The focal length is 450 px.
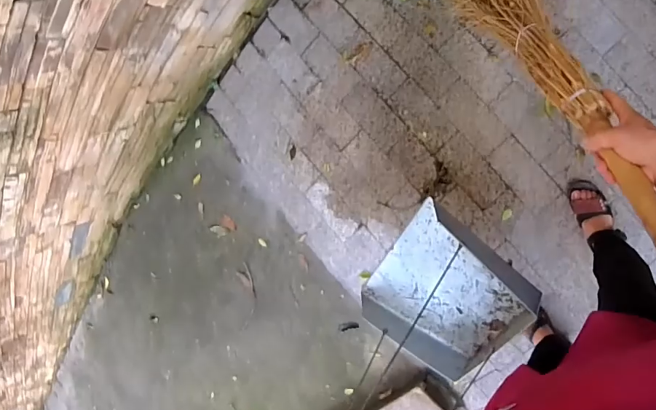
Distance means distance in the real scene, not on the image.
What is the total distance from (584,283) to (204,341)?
145.3 centimetres

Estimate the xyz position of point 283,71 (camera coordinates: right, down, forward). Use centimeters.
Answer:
(-14.7, -40.4, 134.0)

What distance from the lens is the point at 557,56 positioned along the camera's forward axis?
49.2 centimetres

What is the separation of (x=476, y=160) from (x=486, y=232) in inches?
7.85

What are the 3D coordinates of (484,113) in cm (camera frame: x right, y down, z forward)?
(39.2, -23.1, 107.0)

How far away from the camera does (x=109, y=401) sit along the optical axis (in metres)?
2.321

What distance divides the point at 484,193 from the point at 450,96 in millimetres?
271

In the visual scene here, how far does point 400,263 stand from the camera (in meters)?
1.023

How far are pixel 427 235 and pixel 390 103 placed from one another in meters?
0.426

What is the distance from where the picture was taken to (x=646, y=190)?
36.0 cm

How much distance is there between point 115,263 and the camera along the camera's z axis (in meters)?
1.963

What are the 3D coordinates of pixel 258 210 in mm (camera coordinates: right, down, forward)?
(-237, 20, 1514)

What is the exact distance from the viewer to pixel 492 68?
3.395ft

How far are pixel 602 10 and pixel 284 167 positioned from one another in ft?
3.376

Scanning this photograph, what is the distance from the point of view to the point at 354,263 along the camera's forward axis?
1.380m

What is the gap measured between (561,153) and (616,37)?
0.324 m

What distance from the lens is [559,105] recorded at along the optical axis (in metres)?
0.474

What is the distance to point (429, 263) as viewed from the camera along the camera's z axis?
3.210 ft
